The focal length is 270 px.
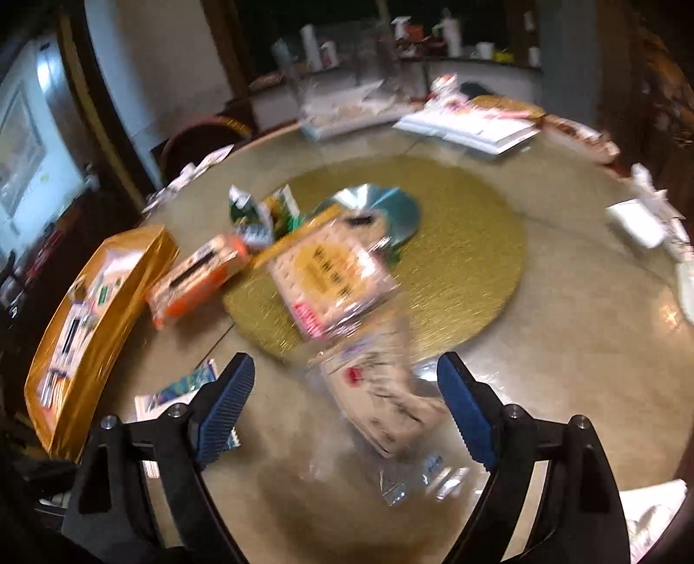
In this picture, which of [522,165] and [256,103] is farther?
[256,103]

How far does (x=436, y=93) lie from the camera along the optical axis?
39.0 cm

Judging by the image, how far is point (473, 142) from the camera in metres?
0.35

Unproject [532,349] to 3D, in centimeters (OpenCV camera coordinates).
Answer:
(14.5, 4.9, 16.3)

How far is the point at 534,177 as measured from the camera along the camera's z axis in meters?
0.30

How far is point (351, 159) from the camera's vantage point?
374 millimetres

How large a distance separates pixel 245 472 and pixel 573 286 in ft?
1.05

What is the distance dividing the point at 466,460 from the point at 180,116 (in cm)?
186.4

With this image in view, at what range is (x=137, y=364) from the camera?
0.23 meters

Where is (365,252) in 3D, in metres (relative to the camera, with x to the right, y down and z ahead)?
(0.015, -0.023, 0.179)

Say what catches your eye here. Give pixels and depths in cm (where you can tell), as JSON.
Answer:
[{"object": "yellow cracker packet", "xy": [329, 278], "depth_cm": 17.5}, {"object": "silvery-blue disc", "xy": [381, 208]}, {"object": "round gold mat", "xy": [455, 260], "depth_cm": 21.0}, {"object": "golden box", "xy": [104, 304]}, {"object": "clear-wrapped beige cracker packet", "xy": [381, 399]}]

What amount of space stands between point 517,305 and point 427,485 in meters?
0.16

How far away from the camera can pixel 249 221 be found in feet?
0.76

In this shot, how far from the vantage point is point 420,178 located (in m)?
0.30

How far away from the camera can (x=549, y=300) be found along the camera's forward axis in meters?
0.18

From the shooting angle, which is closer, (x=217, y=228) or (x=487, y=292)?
(x=487, y=292)

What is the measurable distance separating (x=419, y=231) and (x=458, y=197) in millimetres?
76
